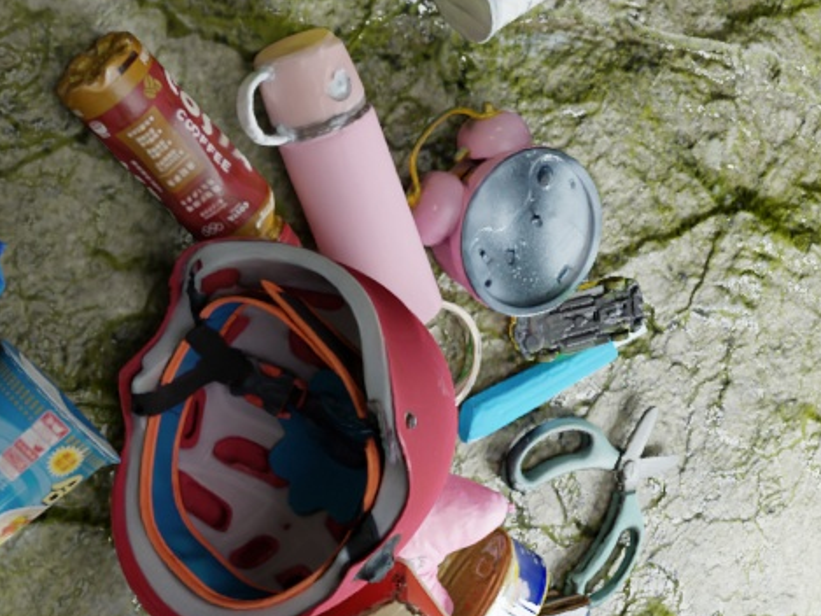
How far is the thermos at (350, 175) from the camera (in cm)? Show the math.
Edges: (295, 33), (424, 323)
Real span across the view ≈ 20.2 cm
Span in the image = √((424 − 295)² + (323 − 33)²) = 317 px
Focal length ≈ 1610 px
Depth = focal length × real span / span in the image = 1610 × 20.2 / 317 = 102.6 cm
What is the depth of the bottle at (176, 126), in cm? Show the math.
Edges: (96, 38), (297, 245)
Real span across the view ≈ 17.4 cm
Span in the image = √((297 − 96)² + (245 − 38)²) = 289 px
Depth = focal length × real span / span in the image = 1610 × 17.4 / 289 = 96.9 cm
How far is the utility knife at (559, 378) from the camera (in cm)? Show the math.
Edges: (459, 428), (642, 330)
Real span across the view ≈ 15.3 cm
Span in the image = √((642 − 459)² + (428 − 330)²) = 208 px
Depth = focal length × real span / span in the image = 1610 × 15.3 / 208 = 118.4 cm
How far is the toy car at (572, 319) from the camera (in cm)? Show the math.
Edges: (512, 339), (644, 303)
Real span across the view ≈ 10.0 cm
Span in the image = √((644 − 512)² + (339 − 303)²) = 137 px
Depth = focal length × real span / span in the image = 1610 × 10.0 / 137 = 117.5 cm
